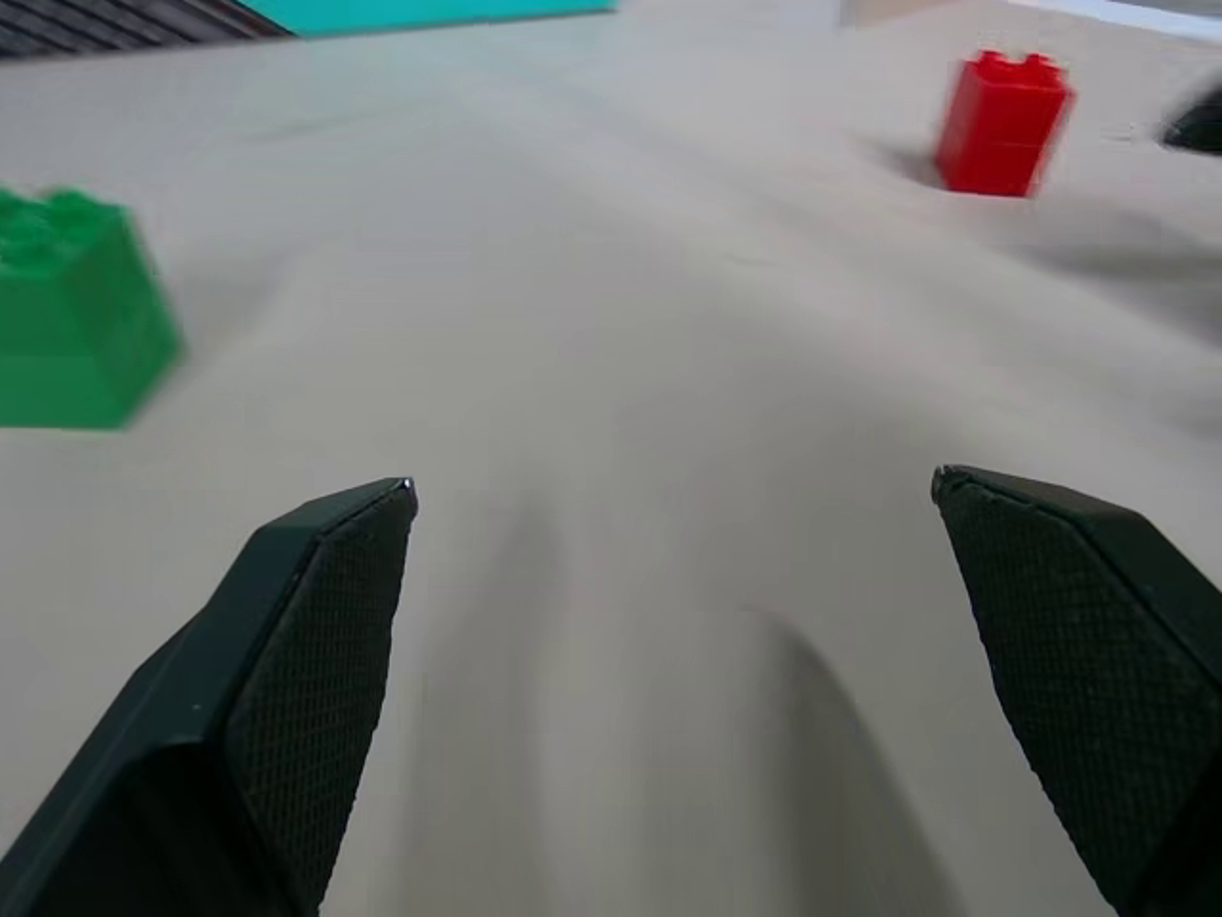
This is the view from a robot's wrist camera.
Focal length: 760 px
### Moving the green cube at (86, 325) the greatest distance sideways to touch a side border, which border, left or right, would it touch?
right

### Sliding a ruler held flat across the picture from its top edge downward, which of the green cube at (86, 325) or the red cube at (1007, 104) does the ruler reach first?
the red cube

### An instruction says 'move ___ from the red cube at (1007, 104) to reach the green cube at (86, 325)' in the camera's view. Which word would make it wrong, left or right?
right

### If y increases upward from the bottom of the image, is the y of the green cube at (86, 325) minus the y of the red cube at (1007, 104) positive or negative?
negative

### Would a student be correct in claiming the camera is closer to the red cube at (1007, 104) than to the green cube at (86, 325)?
no

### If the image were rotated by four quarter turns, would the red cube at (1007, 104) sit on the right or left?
right

